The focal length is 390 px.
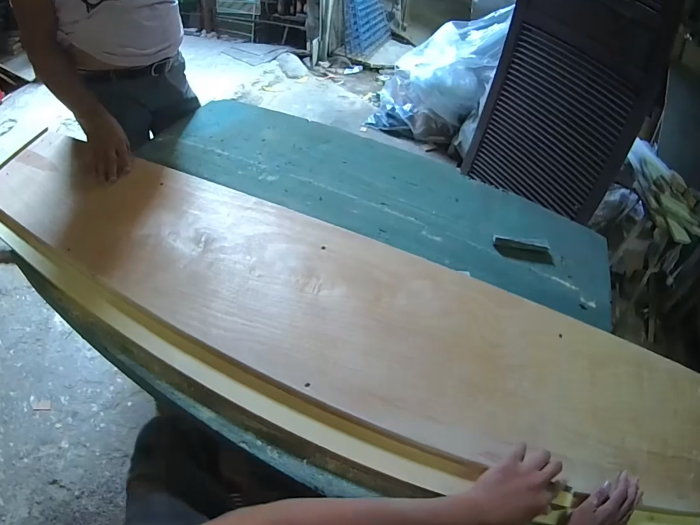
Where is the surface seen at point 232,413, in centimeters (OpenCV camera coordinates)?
(-15.9, 21.6, 49.5)

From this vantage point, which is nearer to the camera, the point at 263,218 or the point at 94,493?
the point at 263,218

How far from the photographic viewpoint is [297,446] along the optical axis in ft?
1.582

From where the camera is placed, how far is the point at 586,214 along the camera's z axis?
126.5cm

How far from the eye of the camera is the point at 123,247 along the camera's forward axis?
0.601 metres

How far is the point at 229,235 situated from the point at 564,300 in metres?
0.672

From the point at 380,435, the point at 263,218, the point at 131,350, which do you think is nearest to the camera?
the point at 380,435

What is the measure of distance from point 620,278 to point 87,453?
7.488ft

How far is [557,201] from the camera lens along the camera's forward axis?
52.55 inches

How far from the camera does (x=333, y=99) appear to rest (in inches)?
101.02

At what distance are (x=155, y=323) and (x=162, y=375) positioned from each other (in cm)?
8.1

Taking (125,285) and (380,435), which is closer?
(380,435)

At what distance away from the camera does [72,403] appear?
3.351 feet

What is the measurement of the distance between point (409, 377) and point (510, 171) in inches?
50.56

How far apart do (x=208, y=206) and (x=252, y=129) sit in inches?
15.05

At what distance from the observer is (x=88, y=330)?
555 millimetres

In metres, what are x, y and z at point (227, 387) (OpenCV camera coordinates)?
(-0.166, 0.177, 0.497)

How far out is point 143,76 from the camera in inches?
30.28

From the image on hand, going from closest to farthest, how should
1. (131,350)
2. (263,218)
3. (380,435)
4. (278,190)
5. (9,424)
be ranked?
1. (380,435)
2. (131,350)
3. (263,218)
4. (278,190)
5. (9,424)

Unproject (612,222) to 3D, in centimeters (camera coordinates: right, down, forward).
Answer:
(123.5, -16.2, 147.8)

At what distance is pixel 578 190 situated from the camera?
125.4 cm

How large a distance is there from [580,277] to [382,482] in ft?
2.012

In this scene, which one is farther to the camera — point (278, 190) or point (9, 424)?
point (9, 424)
